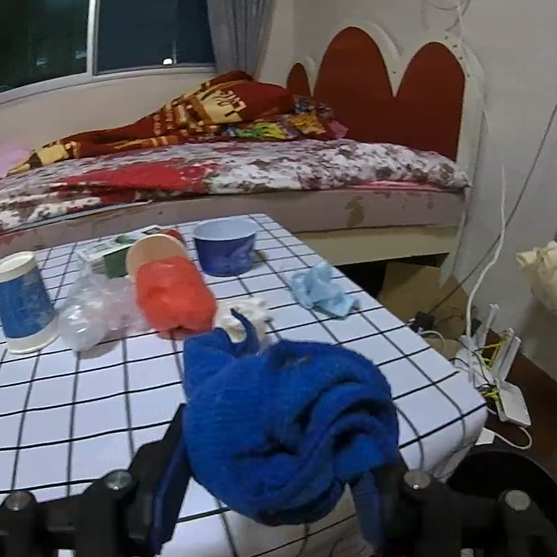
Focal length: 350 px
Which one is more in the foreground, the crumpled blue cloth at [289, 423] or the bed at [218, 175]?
crumpled blue cloth

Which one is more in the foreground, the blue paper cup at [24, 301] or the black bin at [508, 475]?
blue paper cup

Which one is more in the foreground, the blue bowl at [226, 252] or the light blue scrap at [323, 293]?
light blue scrap

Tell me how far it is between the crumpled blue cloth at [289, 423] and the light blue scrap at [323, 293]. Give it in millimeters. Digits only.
255

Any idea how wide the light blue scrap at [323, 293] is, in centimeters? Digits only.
5.9

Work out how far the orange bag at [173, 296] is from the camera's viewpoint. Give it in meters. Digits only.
0.288

